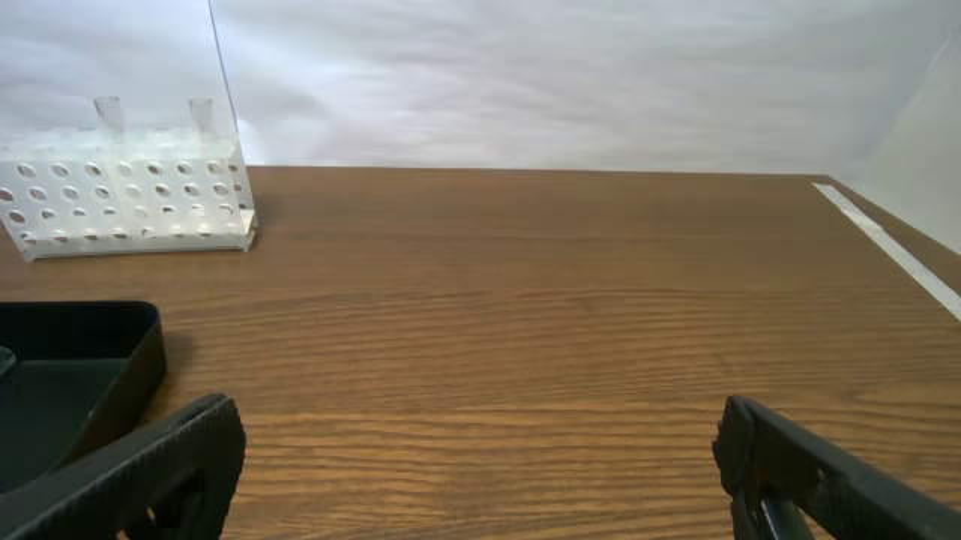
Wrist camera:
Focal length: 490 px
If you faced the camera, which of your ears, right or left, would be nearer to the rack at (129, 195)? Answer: right
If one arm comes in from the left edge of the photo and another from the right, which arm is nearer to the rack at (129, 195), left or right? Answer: left
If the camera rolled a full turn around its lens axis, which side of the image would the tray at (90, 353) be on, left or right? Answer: left
